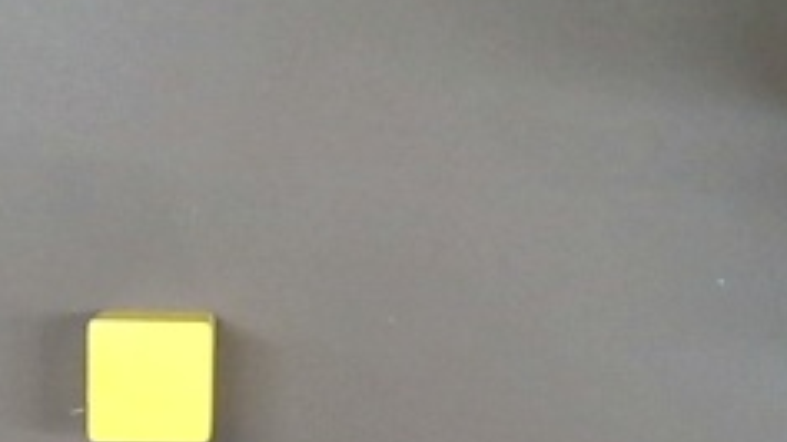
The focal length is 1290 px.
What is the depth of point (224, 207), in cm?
55.8
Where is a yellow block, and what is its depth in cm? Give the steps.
Pixel: (147, 357)
Endpoints: (87, 380), (210, 380)
Size in pixels = 210 - 87 = 123 px
True size: about 5.1 cm
Distance from the camera = focal length * true size / size in pixels = 1290 * 5.1 / 123 = 53.5 cm
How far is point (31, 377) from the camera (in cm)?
56.9
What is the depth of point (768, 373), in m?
0.56
